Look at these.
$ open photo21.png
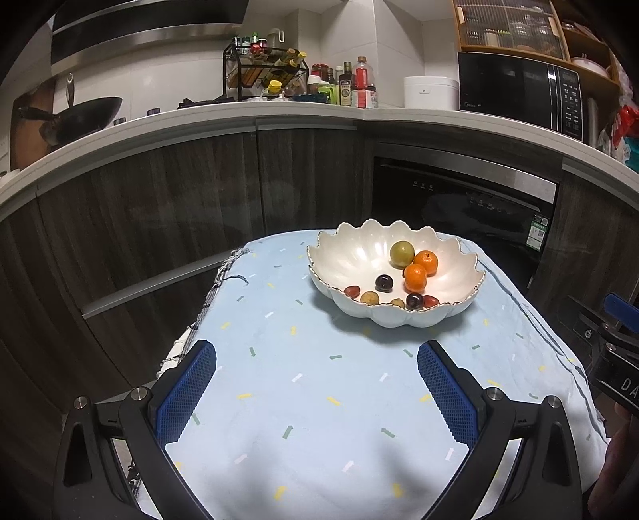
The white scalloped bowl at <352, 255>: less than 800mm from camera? yes
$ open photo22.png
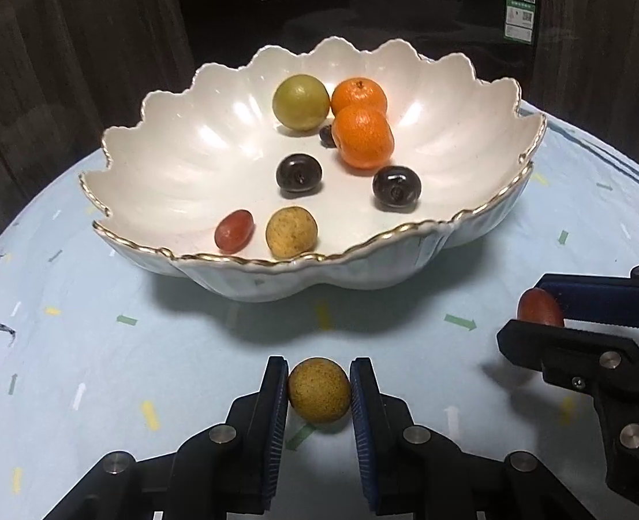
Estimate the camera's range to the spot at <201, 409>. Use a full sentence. The camera is separated from the spot at <201, 409> by 143mm.
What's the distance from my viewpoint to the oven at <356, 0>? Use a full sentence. The camera sees the oven at <356, 0> at a depth of 431mm.
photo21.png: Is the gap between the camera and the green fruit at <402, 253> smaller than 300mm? no
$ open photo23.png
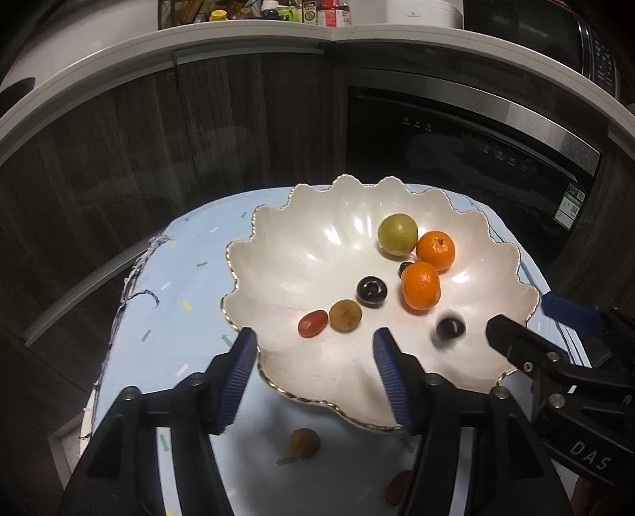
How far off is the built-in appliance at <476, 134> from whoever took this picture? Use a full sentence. The range from the camera to the built-in appliance at <476, 134> is 337mm.
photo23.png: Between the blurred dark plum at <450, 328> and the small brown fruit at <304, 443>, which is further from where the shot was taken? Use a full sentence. Of the small brown fruit at <304, 443> and the blurred dark plum at <450, 328>, the one sitting further away is the blurred dark plum.
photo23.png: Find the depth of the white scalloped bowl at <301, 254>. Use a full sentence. Seen from the camera, the white scalloped bowl at <301, 254> lies at a depth of 271mm.
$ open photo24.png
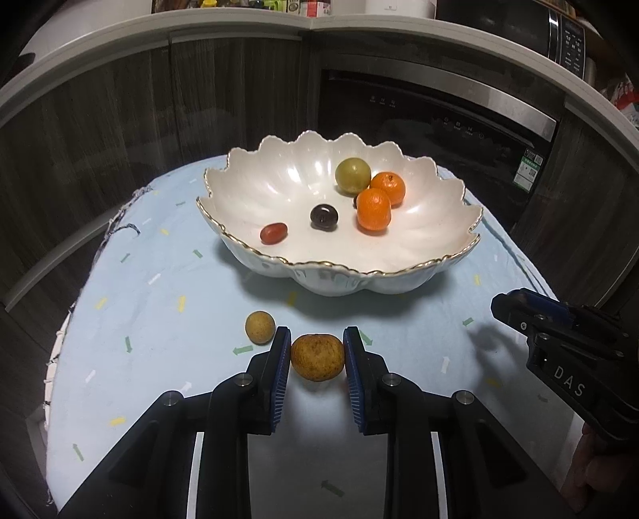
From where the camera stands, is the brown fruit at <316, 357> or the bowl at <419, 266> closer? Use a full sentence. Of the brown fruit at <316, 357> and the bowl at <419, 266>, the shallower in depth is the brown fruit.
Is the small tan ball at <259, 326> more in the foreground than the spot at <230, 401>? no
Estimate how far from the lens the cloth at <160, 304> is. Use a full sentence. From where the picture was taken, the cloth at <160, 304> is about 186mm away.
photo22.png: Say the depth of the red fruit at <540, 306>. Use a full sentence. The range from the camera to the red fruit at <540, 306> is 116mm.
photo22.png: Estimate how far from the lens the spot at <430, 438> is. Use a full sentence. The estimated depth of the spot at <430, 438> from the camera is 74mm.
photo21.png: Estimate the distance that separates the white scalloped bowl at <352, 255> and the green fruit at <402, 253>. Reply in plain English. Straight-line distance, the white scalloped bowl at <352, 255> to the green fruit at <402, 253>: 96mm.
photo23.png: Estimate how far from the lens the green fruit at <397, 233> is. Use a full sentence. The scene depth at the green fruit at <397, 233> is 250mm.
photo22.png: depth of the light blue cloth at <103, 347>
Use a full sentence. The camera is separated from the light blue cloth at <103, 347> by 168mm.
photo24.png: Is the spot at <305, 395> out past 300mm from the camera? no
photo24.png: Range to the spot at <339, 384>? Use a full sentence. The distance between the lens and the spot at <339, 384> is 154mm.
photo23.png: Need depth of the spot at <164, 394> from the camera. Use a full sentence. The spot at <164, 394> is at a depth of 67mm.
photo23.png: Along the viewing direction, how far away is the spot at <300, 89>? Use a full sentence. Looking through the camera, the spot at <300, 89> is about 454mm away.
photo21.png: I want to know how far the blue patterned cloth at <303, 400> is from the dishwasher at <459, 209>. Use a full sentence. The distance from the blue patterned cloth at <303, 400> to the dishwasher at <459, 209> is 626mm.
